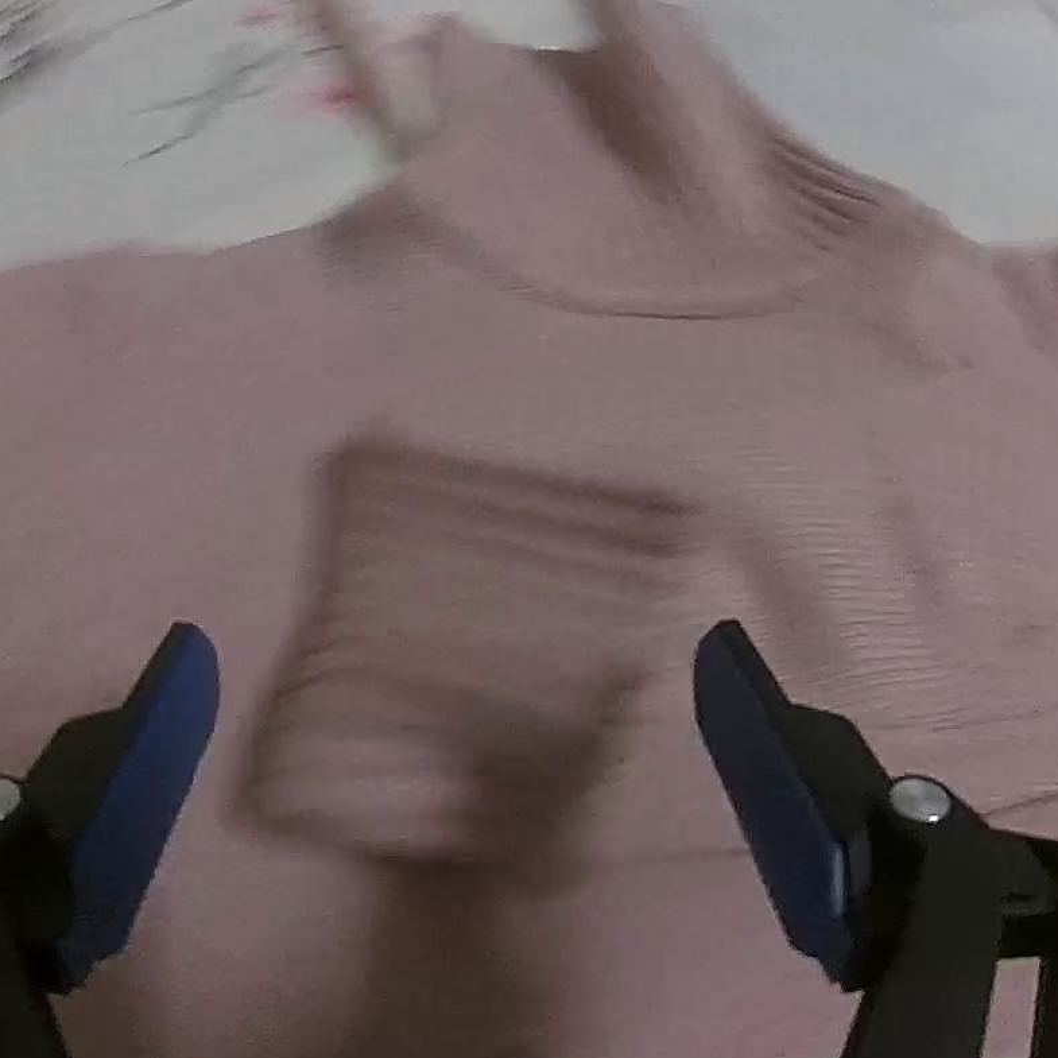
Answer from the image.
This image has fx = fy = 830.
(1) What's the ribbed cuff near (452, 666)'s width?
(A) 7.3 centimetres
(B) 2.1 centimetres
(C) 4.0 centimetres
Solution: A
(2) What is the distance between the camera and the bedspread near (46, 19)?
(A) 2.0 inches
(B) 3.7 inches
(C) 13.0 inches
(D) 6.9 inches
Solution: C
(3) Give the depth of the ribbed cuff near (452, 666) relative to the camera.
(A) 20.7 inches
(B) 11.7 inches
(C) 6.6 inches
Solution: C
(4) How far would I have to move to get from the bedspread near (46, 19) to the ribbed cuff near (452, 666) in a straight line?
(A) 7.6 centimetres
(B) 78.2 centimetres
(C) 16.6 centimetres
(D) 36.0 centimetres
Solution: D
